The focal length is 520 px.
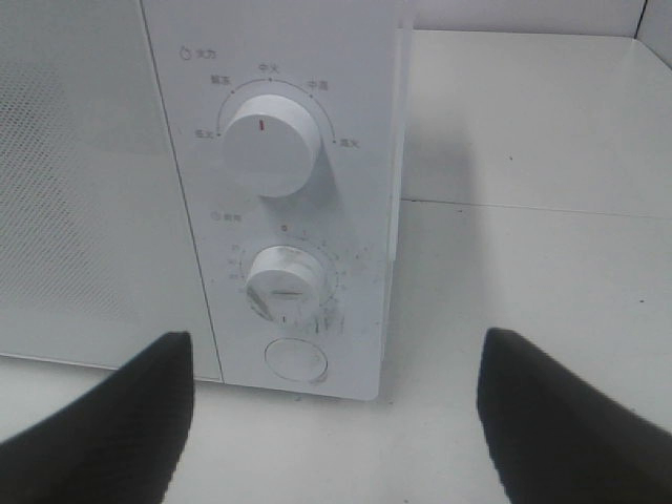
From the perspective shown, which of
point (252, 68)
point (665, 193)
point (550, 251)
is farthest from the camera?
point (665, 193)

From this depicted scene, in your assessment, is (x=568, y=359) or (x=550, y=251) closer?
(x=568, y=359)

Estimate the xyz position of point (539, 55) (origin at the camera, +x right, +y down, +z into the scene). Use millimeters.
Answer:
(339, -294, 880)

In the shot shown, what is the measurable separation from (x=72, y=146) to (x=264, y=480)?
19.6 centimetres

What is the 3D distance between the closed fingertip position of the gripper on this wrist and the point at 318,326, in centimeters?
15.6

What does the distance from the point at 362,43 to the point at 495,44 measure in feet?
2.72

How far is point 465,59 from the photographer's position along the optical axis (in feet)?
2.83

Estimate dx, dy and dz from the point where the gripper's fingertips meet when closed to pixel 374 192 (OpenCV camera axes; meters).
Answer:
(0.016, -0.048, 0.103)

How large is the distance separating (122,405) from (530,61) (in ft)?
2.95

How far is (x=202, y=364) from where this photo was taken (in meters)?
0.31

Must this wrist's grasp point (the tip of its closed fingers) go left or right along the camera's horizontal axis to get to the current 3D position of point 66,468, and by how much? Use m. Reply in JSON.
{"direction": "left", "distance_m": 0.034}

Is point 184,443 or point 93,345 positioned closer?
point 184,443

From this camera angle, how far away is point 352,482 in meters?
0.28

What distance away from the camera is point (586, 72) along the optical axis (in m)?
0.81

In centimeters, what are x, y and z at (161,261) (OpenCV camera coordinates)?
(-8.8, 1.5, 26.7)

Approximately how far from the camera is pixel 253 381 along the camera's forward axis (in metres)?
0.31

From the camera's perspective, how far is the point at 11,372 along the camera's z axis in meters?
0.35

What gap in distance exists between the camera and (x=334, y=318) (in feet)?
0.89

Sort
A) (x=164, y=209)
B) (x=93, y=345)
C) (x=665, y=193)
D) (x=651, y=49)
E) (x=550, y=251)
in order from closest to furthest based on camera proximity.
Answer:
(x=164, y=209)
(x=93, y=345)
(x=550, y=251)
(x=665, y=193)
(x=651, y=49)

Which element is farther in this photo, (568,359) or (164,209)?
(568,359)

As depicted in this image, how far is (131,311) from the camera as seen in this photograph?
0.29 m

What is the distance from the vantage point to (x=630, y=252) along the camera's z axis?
450 millimetres

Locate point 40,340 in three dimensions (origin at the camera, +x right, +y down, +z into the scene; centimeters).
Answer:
(-17.8, 6.6, 32.1)

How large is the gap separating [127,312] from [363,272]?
139 millimetres

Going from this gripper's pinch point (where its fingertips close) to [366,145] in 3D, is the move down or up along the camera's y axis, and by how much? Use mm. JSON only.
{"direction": "up", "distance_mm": 66}

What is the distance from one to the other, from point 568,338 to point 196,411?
0.835ft

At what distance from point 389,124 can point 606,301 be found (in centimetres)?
28.6
